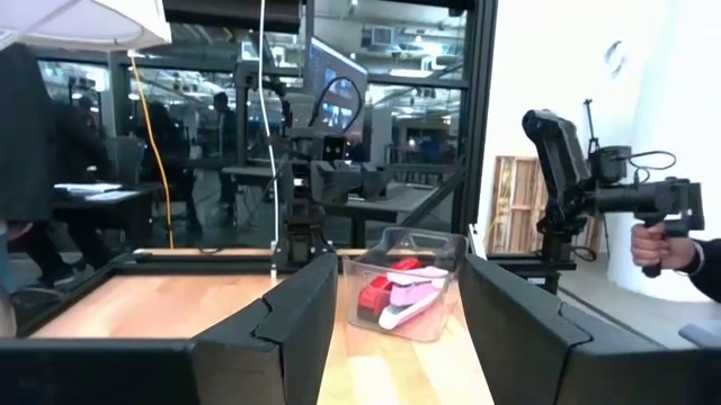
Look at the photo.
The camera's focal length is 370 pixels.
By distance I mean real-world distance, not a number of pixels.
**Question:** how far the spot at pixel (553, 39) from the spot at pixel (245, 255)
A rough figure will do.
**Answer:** roughly 3.5 m

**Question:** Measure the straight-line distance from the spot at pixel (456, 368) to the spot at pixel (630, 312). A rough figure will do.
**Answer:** I get 3.0 m.

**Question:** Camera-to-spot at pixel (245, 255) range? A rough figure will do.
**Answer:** Close to 0.8 m.

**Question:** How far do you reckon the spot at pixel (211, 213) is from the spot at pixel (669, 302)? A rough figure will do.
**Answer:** roughly 4.1 m

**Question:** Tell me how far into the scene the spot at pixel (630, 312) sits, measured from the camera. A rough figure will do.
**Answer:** Roughly 2.7 m.

